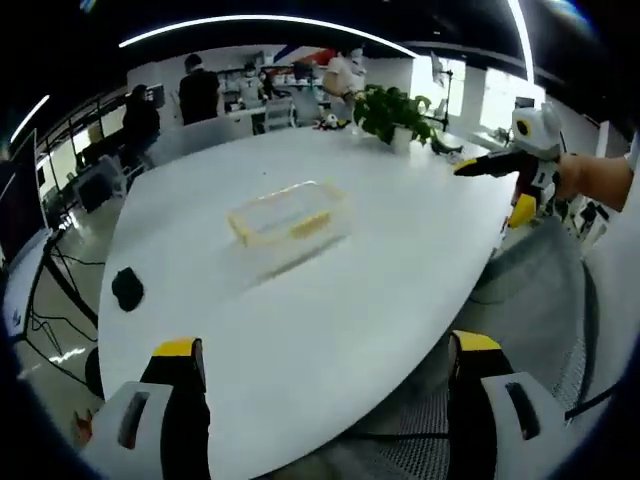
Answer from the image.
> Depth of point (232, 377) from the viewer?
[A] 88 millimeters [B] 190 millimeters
B
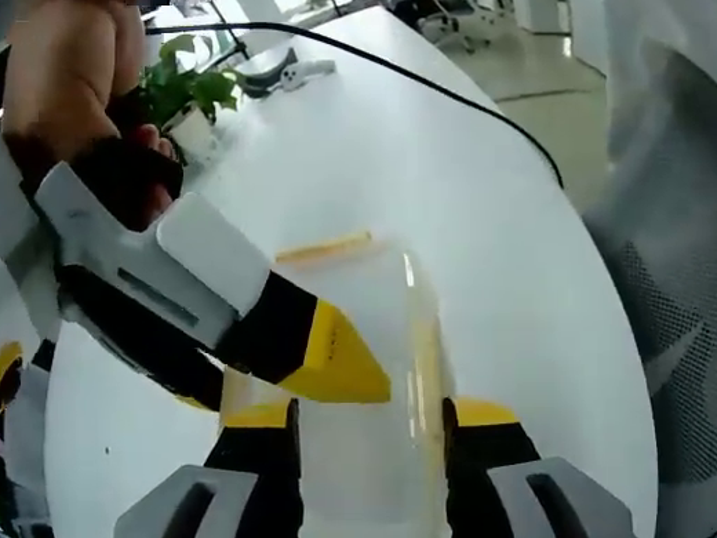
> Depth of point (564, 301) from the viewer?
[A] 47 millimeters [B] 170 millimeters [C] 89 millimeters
B
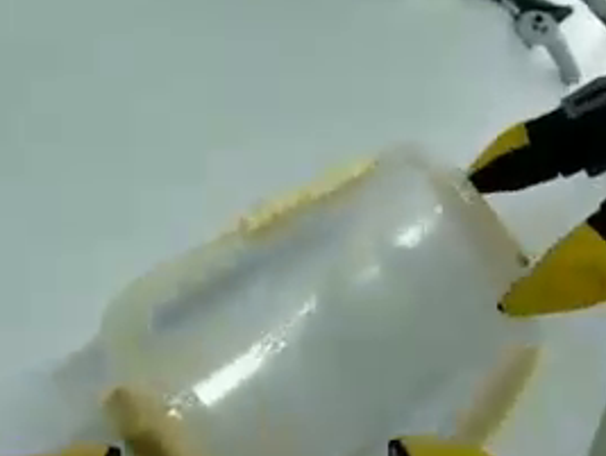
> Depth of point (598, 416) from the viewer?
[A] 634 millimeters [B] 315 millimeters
B
